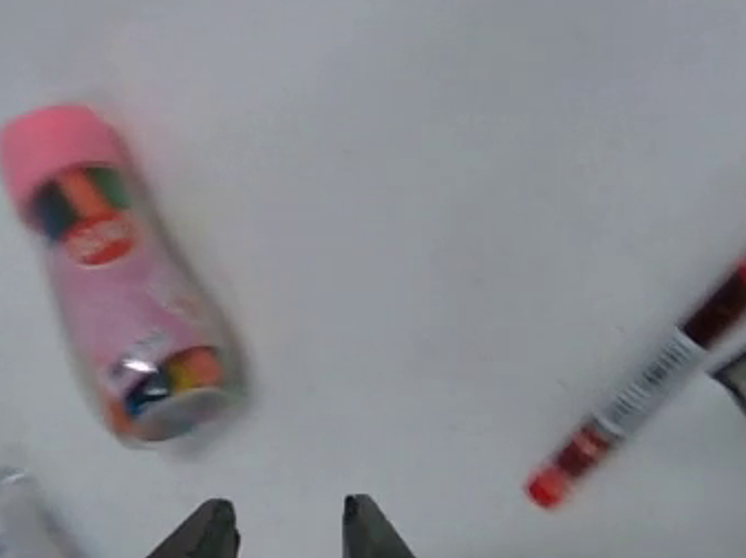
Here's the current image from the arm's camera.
Scanning the gripper right-to-left across the camera view, does it line up with the pink-capped tube near (122, 272) before or after crossing where it is now?
after
Is the pink-capped tube near (122, 272)'s center x pixel coordinate less than the red pen near (716, 327)'s?
yes
Seen from the wrist camera, should the robot steer its gripper right or left to approach the red pen near (716, 327)?
right
